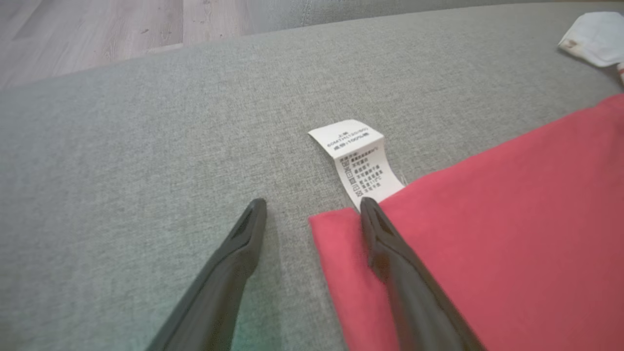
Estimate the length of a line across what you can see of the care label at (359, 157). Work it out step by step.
Real size ~ 2.9 cm
Edges: (337, 172), (384, 142)
Size in pixels = sqrt((384 - 337)**2 + (172 - 142)**2) = 56 px
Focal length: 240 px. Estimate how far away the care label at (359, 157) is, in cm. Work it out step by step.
Depth = focal length * real size / size in pixels = 240 * 2.9 / 56 = 12.4 cm
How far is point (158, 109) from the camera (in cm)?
15.0
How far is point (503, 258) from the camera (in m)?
0.09
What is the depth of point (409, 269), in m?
0.07
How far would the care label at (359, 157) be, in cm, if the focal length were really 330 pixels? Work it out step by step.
Depth = focal length * real size / size in pixels = 330 * 2.9 / 56 = 17.1 cm
